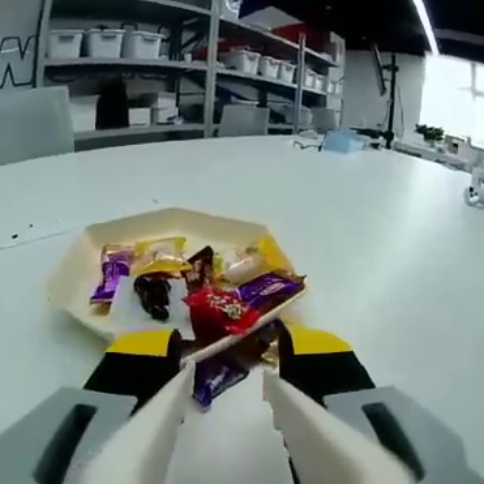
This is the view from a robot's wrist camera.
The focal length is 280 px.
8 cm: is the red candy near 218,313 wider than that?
no

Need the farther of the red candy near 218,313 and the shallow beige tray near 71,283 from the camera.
the shallow beige tray

